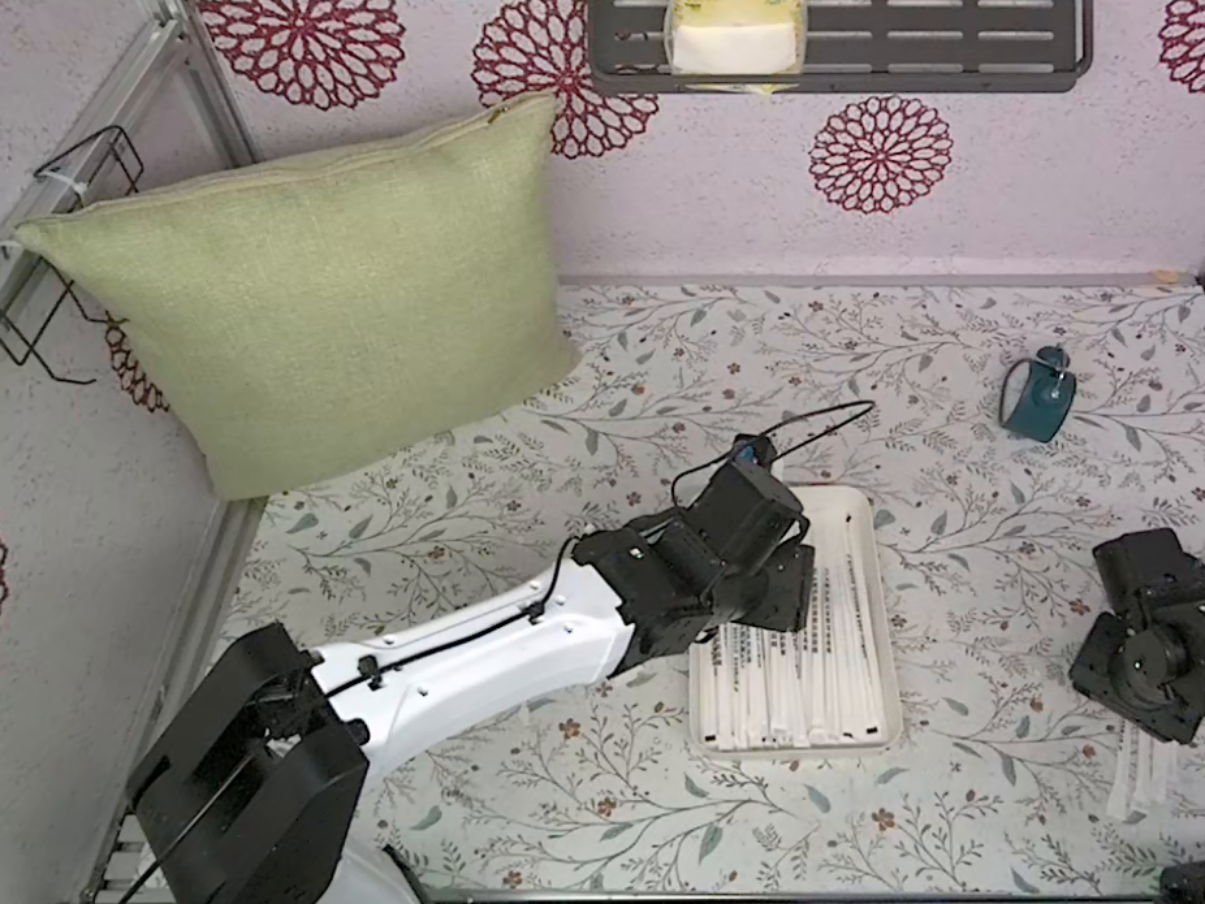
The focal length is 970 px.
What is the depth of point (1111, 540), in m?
0.742
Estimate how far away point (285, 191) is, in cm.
80.2
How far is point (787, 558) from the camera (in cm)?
74.7
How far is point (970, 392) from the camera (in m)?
1.137
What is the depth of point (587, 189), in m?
1.183
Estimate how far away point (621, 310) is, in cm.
121.6
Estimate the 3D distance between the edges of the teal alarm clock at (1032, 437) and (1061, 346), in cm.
10.3
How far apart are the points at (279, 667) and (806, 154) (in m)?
0.861
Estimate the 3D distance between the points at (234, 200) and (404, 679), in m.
0.486
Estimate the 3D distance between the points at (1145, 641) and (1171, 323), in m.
0.663
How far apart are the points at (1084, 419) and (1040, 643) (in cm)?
29.4
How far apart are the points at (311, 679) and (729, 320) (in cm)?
80.7
